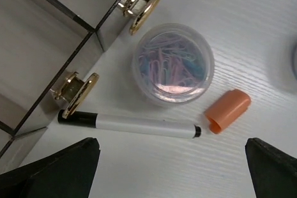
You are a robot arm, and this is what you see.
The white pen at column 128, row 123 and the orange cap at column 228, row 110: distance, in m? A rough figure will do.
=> 0.09
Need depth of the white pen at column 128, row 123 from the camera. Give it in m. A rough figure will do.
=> 0.22
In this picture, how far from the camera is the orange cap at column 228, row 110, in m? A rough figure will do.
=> 0.22
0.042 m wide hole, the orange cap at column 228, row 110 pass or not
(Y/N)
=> Y.
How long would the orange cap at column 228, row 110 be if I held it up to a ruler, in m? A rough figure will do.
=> 0.04
